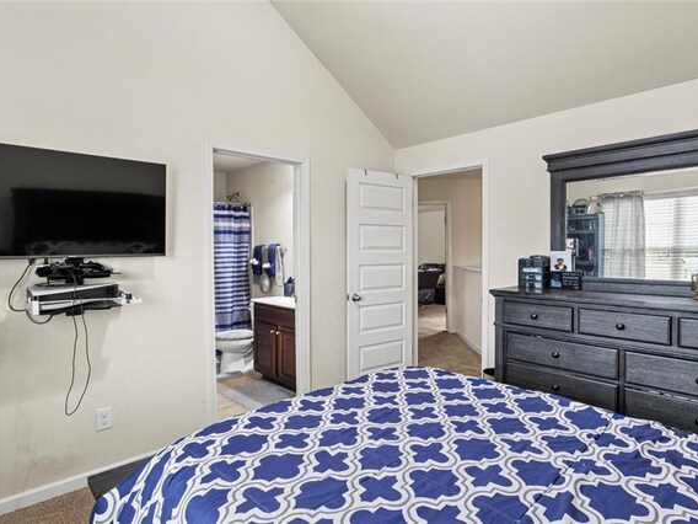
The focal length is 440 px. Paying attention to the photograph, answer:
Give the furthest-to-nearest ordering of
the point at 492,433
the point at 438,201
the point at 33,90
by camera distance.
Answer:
the point at 438,201, the point at 33,90, the point at 492,433

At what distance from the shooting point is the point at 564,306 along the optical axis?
2582mm

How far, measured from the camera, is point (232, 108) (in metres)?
3.06

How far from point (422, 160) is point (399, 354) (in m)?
1.82

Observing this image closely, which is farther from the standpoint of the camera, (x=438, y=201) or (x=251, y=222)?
(x=438, y=201)

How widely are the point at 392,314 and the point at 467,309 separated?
2.41 meters

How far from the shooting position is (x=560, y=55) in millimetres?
2732

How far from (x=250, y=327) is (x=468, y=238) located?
3.59 meters

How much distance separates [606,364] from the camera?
2414 millimetres

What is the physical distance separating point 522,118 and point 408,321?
2.00 meters

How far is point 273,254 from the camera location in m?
5.14

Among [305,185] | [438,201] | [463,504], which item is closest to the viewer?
[463,504]

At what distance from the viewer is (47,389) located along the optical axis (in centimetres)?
235

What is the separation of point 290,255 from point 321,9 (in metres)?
2.63

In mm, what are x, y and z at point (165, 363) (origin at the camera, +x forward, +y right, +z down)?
(2779, -1164, 642)

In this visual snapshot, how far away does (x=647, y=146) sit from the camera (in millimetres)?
2682

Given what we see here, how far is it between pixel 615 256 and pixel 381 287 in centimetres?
181

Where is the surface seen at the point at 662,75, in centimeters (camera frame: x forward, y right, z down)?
(260, 186, -110)

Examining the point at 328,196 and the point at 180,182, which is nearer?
the point at 180,182

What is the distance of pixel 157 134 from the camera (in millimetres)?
2707

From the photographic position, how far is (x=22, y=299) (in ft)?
7.41

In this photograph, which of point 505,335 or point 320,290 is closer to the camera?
point 505,335

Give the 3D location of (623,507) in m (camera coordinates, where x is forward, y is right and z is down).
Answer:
(1.05, 0.66, 0.59)
